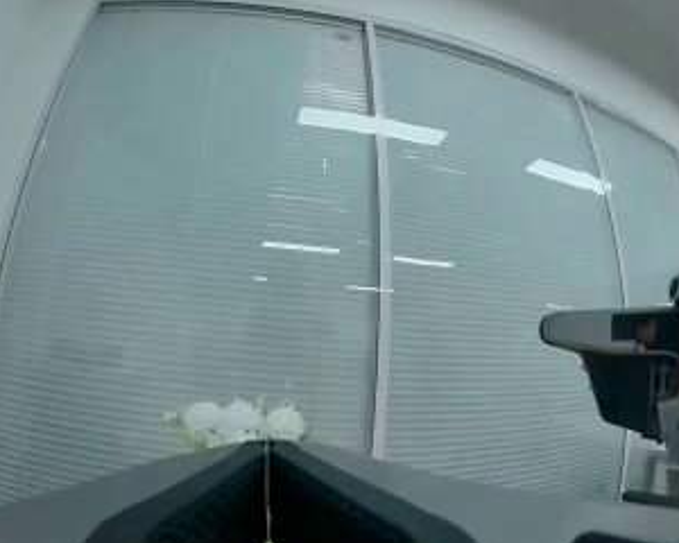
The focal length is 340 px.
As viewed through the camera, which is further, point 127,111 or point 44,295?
point 127,111

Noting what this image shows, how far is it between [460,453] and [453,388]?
0.616 feet

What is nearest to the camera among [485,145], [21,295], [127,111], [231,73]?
[21,295]

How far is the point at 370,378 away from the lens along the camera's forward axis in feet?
2.895

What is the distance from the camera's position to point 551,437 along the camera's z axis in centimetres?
98.6

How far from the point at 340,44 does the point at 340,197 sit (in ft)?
2.113

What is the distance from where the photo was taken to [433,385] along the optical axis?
36.12 inches

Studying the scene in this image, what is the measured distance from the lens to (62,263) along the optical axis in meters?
0.723

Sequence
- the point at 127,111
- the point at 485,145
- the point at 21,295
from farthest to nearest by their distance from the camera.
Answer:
the point at 485,145 > the point at 127,111 > the point at 21,295

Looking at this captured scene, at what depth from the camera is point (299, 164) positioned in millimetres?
973

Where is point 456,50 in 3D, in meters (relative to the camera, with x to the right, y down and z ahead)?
(0.510, -0.899, 1.284)

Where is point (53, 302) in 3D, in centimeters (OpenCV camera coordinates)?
(-74.0, 8.0, 69.5)

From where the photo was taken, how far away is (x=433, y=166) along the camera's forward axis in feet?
3.575

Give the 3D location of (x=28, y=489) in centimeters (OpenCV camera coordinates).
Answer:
(-78.0, 58.6, 56.2)

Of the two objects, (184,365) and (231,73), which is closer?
(184,365)

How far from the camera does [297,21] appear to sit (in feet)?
3.685

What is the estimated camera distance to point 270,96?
1.006 metres

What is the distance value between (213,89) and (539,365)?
1347 millimetres

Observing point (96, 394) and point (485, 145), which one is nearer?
point (96, 394)

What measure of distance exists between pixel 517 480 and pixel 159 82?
1.674 meters

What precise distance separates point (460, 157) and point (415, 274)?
46.4 cm

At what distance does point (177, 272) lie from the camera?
0.809 m

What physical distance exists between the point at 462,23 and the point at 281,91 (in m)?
0.976
